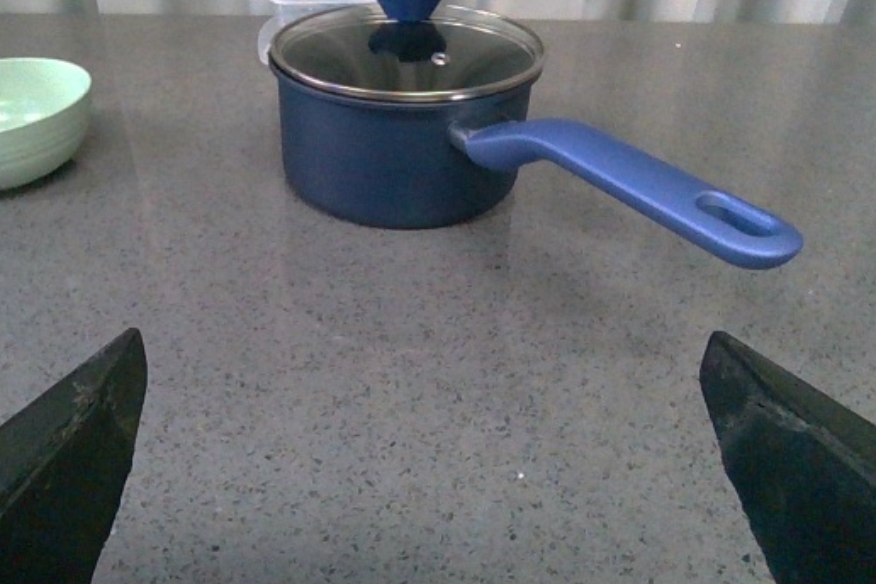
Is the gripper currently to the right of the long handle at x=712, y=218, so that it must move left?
No

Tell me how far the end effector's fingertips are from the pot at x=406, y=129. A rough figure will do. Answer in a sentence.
The gap from the gripper tips to the pot is around 10 in.

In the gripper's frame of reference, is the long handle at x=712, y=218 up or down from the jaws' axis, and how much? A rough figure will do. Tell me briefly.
It's 2 in down.

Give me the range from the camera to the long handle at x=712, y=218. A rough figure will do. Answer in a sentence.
In camera coordinates, the long handle at x=712, y=218 has a depth of 9 in.

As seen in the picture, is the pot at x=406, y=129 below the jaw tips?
No.

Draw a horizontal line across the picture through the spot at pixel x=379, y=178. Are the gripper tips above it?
No.

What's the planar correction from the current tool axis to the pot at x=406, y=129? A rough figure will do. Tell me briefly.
You'd move 1 in right and 3 in down.

